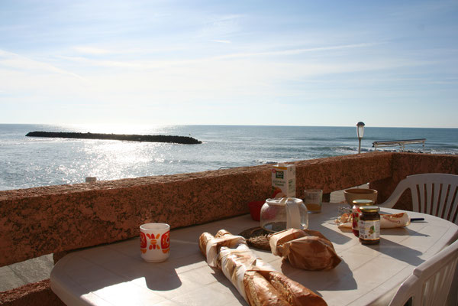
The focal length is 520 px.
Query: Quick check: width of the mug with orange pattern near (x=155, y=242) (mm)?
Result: 77 mm
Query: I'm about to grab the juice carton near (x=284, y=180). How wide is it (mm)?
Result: 79 mm
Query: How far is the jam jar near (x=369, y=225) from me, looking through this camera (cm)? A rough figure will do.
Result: 144 cm
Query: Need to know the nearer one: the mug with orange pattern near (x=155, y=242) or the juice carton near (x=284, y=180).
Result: the mug with orange pattern
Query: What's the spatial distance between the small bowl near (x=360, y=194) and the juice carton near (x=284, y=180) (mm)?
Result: 323 mm
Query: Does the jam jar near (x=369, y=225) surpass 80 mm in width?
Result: no
